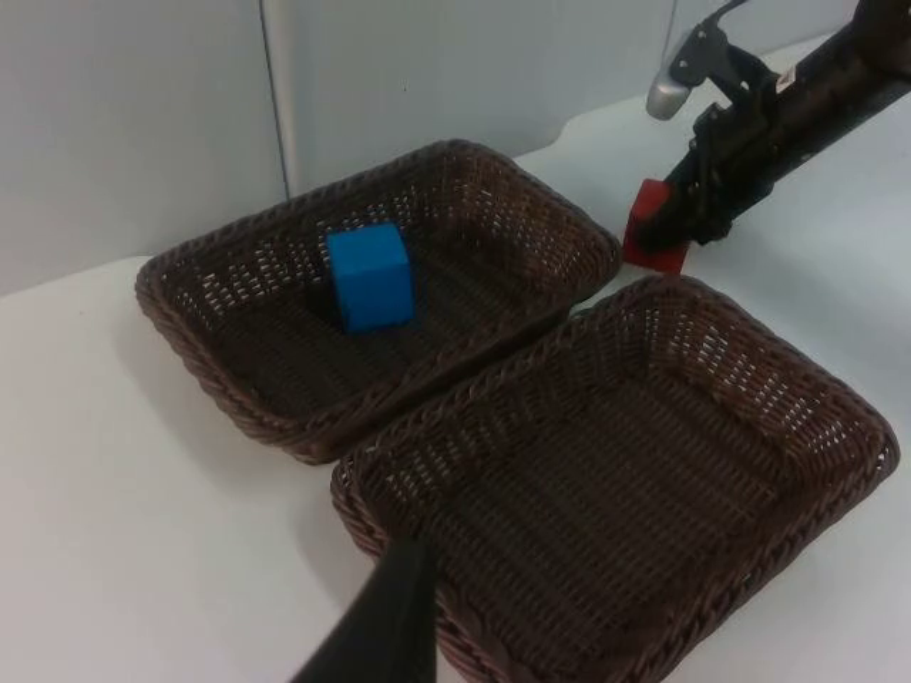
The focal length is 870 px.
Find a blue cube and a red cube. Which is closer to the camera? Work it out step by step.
Blue cube: pixel (369, 278), depth ≈ 57.6 cm
Red cube: pixel (655, 258), depth ≈ 67.4 cm
Compare the depths: 57.6 < 67.4
Answer: blue cube
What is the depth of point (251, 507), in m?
0.529
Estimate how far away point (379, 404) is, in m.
0.498
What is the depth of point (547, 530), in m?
0.511
